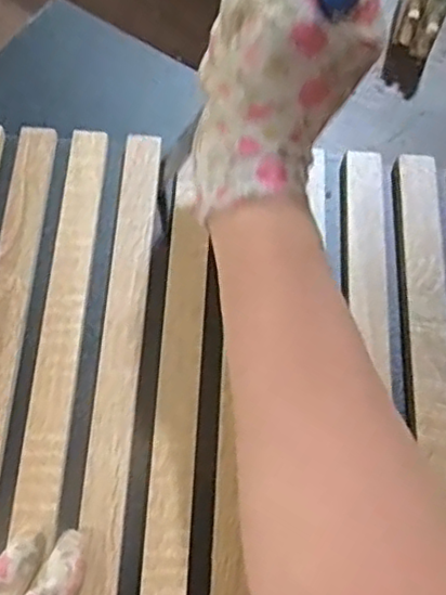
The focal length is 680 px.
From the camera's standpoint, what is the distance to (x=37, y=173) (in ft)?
1.262

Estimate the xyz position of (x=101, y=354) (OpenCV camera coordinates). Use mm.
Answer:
(-62, 29, 338)

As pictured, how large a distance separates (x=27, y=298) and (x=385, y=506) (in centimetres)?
20.7

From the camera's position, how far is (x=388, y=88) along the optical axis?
1.885 feet

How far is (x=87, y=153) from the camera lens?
39.1 cm

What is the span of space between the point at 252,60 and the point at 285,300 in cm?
9.5

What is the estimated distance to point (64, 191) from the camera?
1.245ft

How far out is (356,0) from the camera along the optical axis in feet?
0.951

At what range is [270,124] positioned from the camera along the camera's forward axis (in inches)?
11.32

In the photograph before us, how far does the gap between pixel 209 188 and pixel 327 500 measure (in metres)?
0.138

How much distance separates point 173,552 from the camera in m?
0.300

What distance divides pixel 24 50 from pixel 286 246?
0.886ft

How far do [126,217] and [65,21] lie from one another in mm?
177

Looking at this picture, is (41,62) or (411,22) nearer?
(41,62)

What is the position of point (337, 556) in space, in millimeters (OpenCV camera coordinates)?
(38, 88, 230)

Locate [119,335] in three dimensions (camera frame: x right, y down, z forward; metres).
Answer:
(-0.054, 0.020, 0.344)

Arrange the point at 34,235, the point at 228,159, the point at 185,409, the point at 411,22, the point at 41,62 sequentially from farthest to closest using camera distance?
the point at 411,22 → the point at 41,62 → the point at 34,235 → the point at 185,409 → the point at 228,159

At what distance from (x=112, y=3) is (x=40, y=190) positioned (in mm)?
281

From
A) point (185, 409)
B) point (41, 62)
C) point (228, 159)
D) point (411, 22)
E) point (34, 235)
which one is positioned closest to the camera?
point (228, 159)

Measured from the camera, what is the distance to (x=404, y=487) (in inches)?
9.32

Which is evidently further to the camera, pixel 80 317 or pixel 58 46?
pixel 58 46

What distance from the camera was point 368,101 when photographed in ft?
1.864
